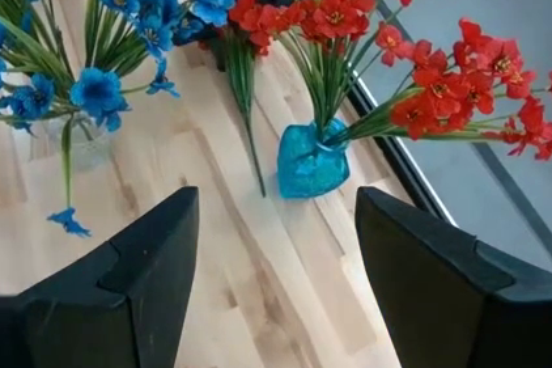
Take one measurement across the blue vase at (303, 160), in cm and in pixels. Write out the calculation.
True size ≈ 7.9 cm
Edge pixels: (278, 164), (344, 155)
Size in pixels = √((344 − 278)² + (164 − 155)²) = 67 px
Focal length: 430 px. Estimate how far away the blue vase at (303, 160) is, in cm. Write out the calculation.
Depth = focal length × true size ÷ size in pixels = 430 × 7.9 ÷ 67 = 50.7 cm
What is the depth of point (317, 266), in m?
0.502
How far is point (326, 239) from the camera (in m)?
0.522
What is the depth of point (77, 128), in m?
0.431
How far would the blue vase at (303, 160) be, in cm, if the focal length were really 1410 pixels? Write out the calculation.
Depth = focal length × true size ÷ size in pixels = 1410 × 7.9 ÷ 67 = 166.3 cm
